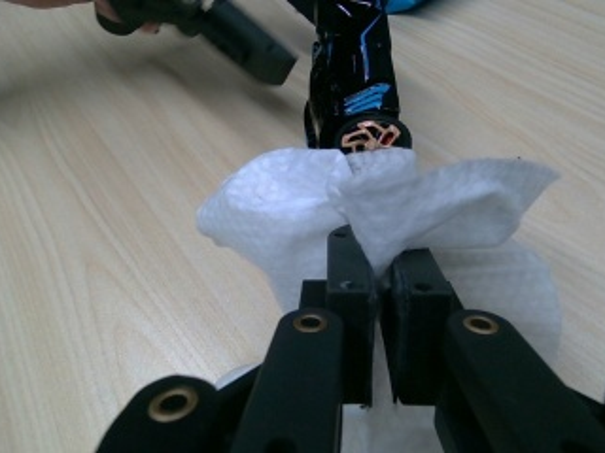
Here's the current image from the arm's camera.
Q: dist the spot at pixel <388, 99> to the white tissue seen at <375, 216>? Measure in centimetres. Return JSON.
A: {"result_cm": 8.5}
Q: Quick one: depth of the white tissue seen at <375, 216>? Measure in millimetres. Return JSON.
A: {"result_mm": 91}
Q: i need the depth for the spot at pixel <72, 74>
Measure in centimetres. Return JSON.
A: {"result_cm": 29.8}
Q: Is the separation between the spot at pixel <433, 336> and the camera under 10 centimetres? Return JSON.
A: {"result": true}
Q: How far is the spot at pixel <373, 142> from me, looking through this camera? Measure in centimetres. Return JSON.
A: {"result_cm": 15.8}
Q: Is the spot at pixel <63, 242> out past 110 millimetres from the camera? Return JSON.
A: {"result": true}
